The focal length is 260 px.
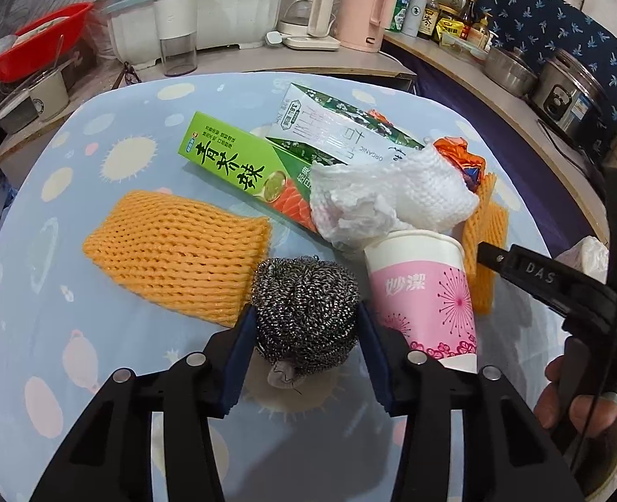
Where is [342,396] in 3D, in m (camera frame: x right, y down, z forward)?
(0.020, 0.085, 0.137)

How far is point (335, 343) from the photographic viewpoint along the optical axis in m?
0.111

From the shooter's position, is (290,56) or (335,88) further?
(290,56)

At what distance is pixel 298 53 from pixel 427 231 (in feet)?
1.807

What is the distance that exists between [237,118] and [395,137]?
6.87 inches

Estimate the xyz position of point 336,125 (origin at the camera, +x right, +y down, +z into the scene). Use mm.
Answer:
(19, -83, 159)

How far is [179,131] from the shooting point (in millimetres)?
229

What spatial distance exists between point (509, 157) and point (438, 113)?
303 mm

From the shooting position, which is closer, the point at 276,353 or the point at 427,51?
the point at 276,353

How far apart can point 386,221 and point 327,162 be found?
63 mm

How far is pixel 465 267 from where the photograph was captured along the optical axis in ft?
0.502

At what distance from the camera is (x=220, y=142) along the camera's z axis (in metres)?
0.178

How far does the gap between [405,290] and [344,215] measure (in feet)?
0.171

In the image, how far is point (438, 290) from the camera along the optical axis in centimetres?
12.7

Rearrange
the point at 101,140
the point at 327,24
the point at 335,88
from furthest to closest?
the point at 327,24, the point at 335,88, the point at 101,140

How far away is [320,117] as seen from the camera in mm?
161

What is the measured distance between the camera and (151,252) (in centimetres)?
13.6

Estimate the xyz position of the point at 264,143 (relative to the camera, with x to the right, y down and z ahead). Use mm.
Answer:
(-31, -75, 172)

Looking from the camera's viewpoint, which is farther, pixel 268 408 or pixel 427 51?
pixel 427 51

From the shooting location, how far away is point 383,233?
0.138 metres

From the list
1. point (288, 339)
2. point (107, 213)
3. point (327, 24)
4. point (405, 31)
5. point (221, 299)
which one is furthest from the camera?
point (405, 31)

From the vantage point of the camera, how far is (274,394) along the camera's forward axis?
132 millimetres

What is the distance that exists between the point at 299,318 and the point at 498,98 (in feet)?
2.299
